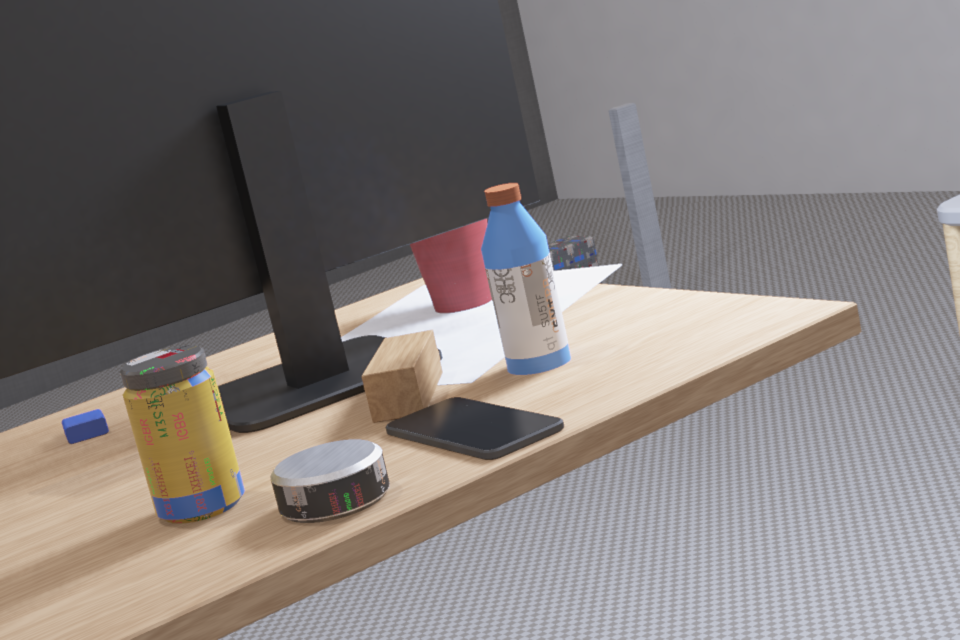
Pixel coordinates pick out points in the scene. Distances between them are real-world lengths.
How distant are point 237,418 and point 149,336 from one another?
3.673 metres

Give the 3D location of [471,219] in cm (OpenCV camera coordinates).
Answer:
(-0.9, -10.1, 164.8)

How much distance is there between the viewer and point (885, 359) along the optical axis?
344.4 cm

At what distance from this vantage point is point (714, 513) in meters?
2.827

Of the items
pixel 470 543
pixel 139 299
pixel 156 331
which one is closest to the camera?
pixel 139 299

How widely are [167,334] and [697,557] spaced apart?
2.798 meters

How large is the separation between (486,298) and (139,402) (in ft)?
1.922

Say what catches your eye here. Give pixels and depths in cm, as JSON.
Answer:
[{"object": "jar", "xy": [181, 434], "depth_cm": 123.4}, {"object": "cup", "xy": [454, 268], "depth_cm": 172.3}]

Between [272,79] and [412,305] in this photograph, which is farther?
[412,305]

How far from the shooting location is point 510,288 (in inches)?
56.44

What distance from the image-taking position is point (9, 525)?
4.431 ft

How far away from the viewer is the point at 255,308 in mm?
5307

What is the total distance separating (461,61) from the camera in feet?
5.334

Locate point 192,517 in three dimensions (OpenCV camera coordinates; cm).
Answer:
(-21.8, 15.0, 124.9)

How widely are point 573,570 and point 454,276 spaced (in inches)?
43.70

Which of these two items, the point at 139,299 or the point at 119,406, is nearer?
the point at 139,299

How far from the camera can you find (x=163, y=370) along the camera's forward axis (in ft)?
4.020

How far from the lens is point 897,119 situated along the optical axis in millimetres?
4910
